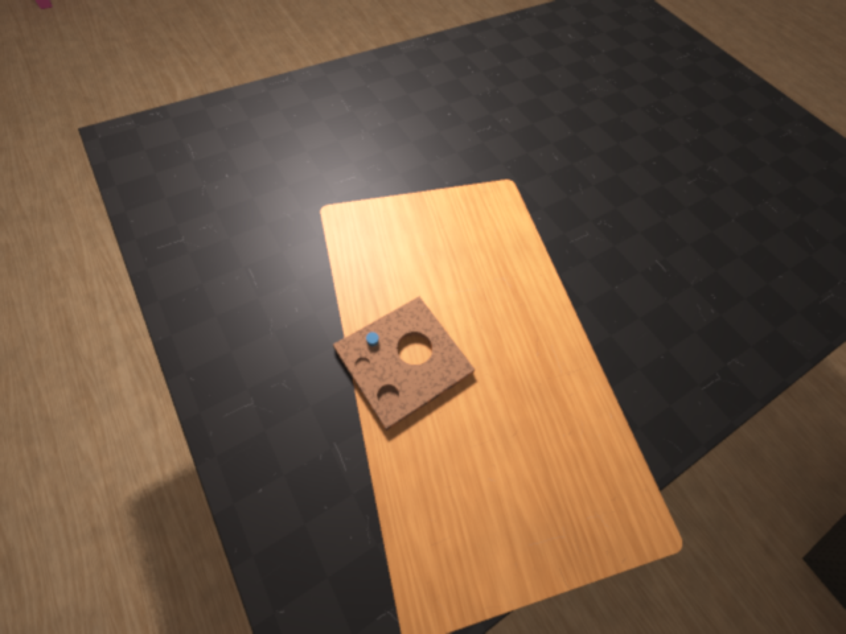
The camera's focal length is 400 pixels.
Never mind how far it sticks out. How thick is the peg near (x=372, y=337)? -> 0.012 metres
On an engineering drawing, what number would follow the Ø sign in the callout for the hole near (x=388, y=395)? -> 0.022 metres
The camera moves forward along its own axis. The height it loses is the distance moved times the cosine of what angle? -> 27°
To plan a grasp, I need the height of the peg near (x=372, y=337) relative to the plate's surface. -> 0.008 metres
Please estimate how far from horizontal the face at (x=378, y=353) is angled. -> 1°
